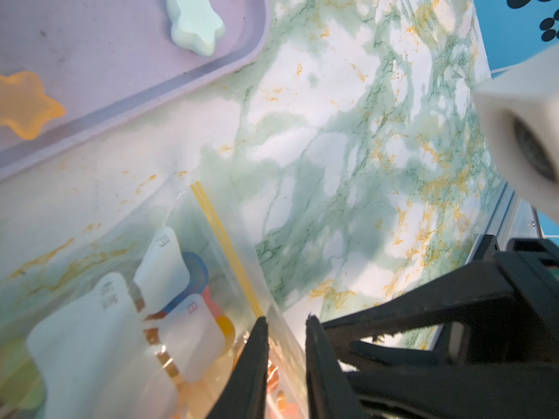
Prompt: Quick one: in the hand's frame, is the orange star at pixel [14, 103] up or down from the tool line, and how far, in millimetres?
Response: Up 79 millimetres

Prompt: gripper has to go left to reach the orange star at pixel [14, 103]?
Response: Yes

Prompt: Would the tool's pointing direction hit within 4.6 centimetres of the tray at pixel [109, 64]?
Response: No

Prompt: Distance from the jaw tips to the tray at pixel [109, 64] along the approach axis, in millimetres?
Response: 44 millimetres

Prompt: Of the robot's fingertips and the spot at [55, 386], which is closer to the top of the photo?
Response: The robot's fingertips

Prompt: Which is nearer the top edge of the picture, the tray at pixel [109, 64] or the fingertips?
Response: The tray at pixel [109, 64]

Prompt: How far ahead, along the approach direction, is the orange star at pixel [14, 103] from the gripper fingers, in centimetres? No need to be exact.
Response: 2 centimetres

